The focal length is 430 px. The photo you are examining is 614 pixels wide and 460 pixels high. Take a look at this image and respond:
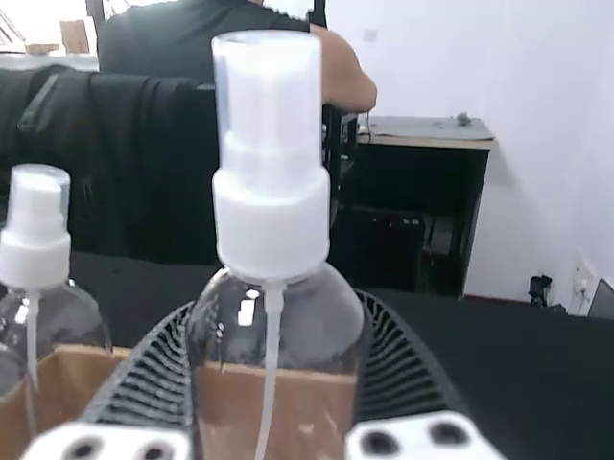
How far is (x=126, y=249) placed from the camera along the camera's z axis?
26.32 inches

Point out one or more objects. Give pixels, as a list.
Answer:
- box wall [58,384]

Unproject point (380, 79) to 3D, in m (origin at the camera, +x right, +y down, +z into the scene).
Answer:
(0.304, -0.566, 1.678)

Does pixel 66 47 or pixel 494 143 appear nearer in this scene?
pixel 494 143

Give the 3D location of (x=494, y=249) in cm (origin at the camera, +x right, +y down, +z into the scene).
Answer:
(71.7, 8.8, 162.1)

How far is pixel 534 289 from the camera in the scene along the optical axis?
1.565m

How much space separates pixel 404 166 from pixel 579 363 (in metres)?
1.337

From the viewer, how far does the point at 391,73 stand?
1.655m

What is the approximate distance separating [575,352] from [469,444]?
259mm

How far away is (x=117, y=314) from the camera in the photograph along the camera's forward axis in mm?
384

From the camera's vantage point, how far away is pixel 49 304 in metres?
0.157

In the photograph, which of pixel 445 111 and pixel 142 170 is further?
pixel 445 111

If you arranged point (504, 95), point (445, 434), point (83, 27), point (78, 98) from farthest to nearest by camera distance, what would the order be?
point (83, 27) > point (504, 95) > point (78, 98) > point (445, 434)

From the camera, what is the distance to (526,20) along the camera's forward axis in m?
1.380

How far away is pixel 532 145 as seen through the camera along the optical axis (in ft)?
4.821

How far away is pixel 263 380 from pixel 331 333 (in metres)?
0.020

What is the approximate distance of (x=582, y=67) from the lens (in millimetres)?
1346

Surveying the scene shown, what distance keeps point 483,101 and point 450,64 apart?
0.174m
